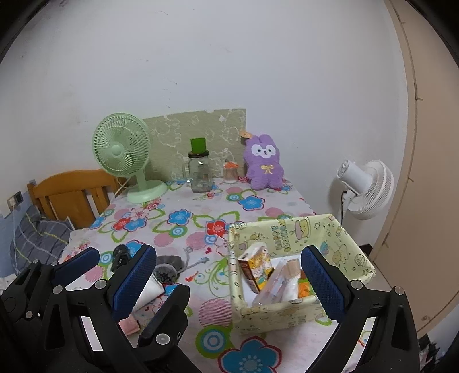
In a horizontally flipped copy of this photo, which side of the purple plush near (265,171) would the green desk fan near (122,144) be on: left or right?

Right

Is it wrong to say that the white floor fan near (370,184) sits left of the purple plush near (265,171) from the camera's point of view?

Yes

If I tell someone standing where the camera is to look left of the white floor fan near (370,184) to find the green desk fan near (122,144), is that correct advice?

Yes

